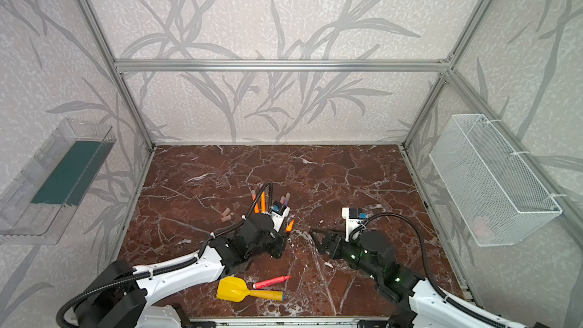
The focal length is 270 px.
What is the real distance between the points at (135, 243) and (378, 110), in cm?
108.5
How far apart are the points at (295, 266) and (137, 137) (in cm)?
85.9
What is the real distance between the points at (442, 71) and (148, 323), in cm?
117.4
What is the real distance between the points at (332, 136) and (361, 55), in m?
0.39
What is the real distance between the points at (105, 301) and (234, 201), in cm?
61.8
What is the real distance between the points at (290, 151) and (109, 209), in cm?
75.3
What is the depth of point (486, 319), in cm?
47.8
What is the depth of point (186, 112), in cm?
114.6
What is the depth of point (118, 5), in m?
0.83
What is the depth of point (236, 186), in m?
1.09
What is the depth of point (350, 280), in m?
0.86
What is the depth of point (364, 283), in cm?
84.6
